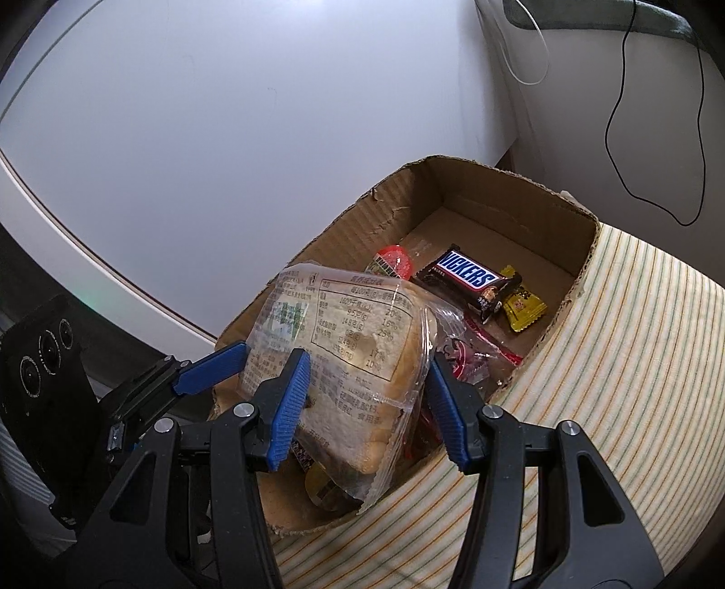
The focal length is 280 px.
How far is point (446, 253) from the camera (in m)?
0.195
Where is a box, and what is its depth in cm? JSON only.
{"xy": [498, 190], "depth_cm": 17.9}
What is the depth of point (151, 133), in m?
0.146
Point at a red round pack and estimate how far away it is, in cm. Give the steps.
Location: (391, 263)
Endpoints: (373, 257), (412, 264)
Apparent size = √((412 - 373)² + (264 - 257)²) = 40 px
True size ≈ 3.2 cm
Depth = focal length × true size / apparent size = 280 × 3.2 / 40 = 22.4 cm
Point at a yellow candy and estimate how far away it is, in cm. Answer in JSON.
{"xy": [523, 308], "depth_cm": 15.5}
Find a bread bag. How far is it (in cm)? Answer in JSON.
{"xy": [344, 344], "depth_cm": 10.8}
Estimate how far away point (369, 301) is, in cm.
10.9
